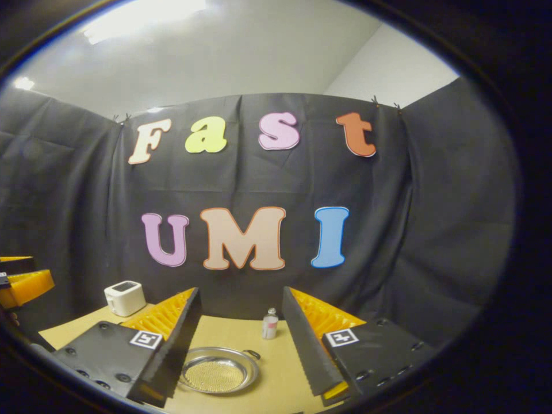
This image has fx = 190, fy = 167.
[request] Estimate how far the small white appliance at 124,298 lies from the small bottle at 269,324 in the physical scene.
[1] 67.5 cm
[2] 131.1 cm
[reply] [1] 67.5 cm
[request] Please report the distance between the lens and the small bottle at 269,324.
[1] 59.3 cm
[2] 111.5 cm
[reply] [1] 59.3 cm
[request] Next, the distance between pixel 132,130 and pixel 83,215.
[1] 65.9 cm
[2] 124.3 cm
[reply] [1] 65.9 cm
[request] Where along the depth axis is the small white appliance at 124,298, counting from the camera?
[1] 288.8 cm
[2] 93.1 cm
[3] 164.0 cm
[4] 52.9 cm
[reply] [4] 52.9 cm
